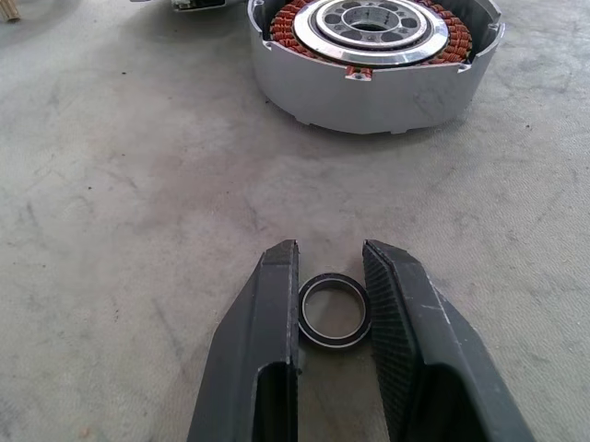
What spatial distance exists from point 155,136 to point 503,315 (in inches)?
5.12

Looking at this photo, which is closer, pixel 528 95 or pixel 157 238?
pixel 157 238

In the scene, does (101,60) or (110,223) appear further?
(101,60)

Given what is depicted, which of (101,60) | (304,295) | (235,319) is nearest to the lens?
(235,319)

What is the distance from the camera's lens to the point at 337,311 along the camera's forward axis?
9.8cm

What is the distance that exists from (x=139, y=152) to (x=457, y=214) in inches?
4.44

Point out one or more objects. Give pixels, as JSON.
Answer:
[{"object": "small dark ring", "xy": [336, 309]}]

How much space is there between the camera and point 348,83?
0.390ft

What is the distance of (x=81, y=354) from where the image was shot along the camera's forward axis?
0.298 feet

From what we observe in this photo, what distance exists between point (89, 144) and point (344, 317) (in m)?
0.11

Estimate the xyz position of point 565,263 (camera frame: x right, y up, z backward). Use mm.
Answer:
(80, -12, -106)

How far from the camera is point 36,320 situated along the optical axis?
0.10 meters

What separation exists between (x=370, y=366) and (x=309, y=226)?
0.04m

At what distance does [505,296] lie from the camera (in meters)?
0.10

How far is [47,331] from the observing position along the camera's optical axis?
0.310 feet

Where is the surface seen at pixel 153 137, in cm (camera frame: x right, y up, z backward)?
(-5.3, 3.3, -13.7)

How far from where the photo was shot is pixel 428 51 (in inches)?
5.14

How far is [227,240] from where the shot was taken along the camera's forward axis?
4.36 inches
